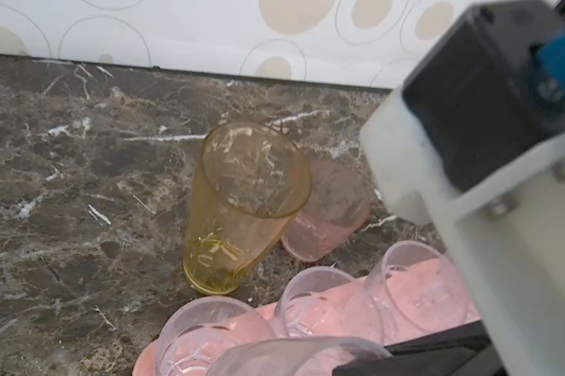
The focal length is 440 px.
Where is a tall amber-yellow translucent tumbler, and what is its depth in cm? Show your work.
Pixel: (254, 174)
Endpoints: (190, 201), (290, 220)
Size in the image = sqrt((290 - 190)**2 + (220 - 201)**2) = 102 px
Physical size ~ 7.4 cm
Depth = focal length * physical size / size in the image = 440 * 7.4 / 102 = 31.9 cm
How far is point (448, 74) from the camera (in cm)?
9.6
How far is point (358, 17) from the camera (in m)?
0.592
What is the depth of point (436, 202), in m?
0.102
